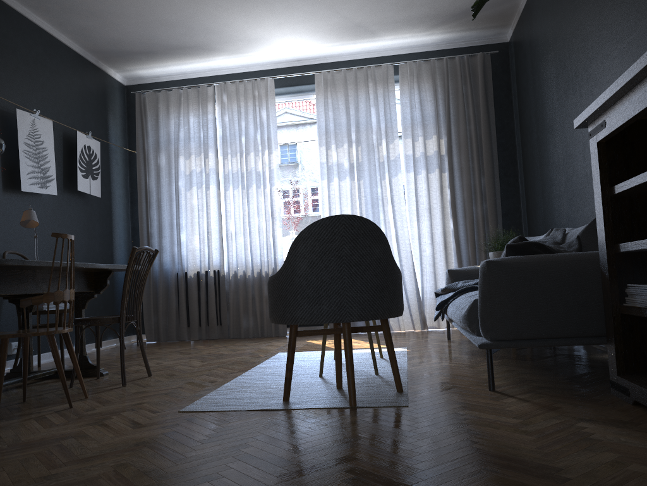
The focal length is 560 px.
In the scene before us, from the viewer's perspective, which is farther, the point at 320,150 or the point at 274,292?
the point at 320,150

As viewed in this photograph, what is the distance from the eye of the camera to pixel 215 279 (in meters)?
6.07

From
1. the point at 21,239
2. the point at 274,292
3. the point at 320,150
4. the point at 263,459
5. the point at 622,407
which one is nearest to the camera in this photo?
the point at 263,459

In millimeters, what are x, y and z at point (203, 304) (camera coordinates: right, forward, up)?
(-1291, 6041, -568)

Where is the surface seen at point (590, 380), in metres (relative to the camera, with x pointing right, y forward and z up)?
(1.26, 2.64, -0.60)

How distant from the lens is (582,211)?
3.86 meters

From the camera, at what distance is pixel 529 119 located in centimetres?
520

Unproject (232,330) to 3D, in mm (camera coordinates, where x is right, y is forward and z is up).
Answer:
(-968, 5942, -833)

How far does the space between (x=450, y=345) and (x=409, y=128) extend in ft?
8.27

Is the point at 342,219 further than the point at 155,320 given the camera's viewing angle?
No

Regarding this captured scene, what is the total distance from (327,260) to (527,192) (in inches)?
148

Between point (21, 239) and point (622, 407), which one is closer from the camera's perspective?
point (622, 407)

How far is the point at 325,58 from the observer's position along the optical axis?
242 inches

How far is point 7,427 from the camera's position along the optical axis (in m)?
2.35

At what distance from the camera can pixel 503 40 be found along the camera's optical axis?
588 centimetres

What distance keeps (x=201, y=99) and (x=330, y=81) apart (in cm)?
143

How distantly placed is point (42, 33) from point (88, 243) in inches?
76.6

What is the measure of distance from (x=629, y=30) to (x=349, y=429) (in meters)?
2.51

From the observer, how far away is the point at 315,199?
20.7 ft

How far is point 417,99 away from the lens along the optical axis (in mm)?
5825

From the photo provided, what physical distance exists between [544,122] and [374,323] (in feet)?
7.78

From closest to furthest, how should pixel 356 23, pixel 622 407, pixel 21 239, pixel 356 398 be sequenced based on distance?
1. pixel 622 407
2. pixel 356 398
3. pixel 21 239
4. pixel 356 23

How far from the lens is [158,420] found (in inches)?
91.3
